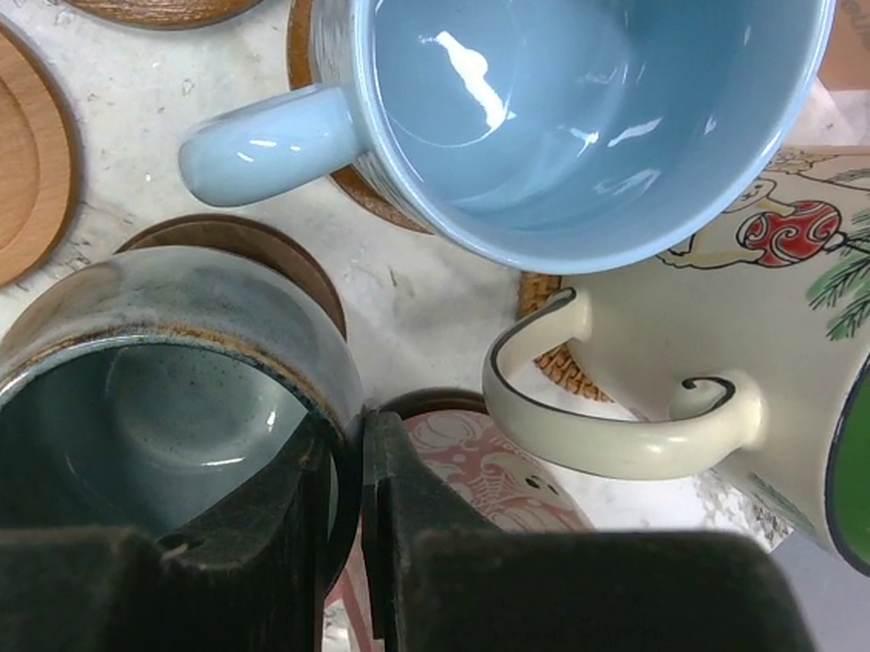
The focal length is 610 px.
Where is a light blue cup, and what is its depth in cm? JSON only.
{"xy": [563, 122], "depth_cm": 19.1}
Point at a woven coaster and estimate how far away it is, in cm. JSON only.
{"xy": [538, 288], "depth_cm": 22.5}
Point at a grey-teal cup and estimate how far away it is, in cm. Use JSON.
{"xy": [156, 377], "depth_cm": 17.6}
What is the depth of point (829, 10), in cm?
11.1
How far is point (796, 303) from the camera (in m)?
0.134
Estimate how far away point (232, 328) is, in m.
0.118
